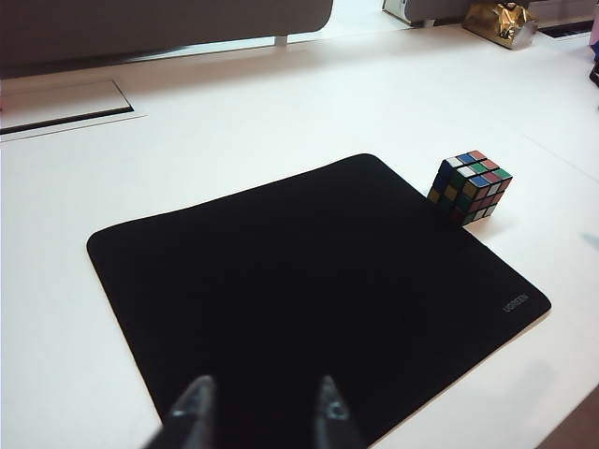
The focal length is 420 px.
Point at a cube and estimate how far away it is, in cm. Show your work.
Location: (469, 187)
Opposite edges: (439, 167), (495, 207)
Span in pixels = sqrt((495 - 439)^2 + (207 - 167)^2) = 69 px
True span: about 8.4 cm
Distance = focal length * true span / span in pixels = 420 * 8.4 / 69 = 51.1 cm
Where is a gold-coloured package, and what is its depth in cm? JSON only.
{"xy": [506, 23], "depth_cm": 96.7}
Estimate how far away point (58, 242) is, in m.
0.396
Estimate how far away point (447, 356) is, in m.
0.364
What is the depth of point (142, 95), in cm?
60.3
